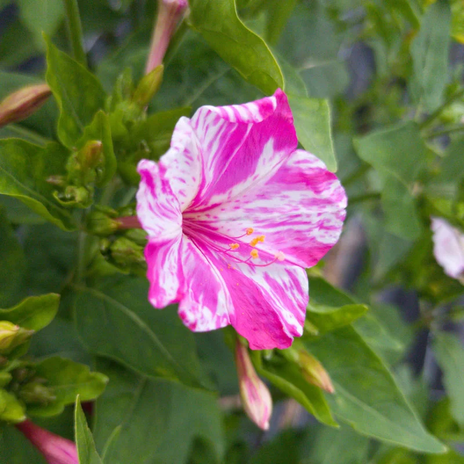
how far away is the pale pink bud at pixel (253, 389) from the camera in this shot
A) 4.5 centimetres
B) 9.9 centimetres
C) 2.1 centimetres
B) 9.9 centimetres

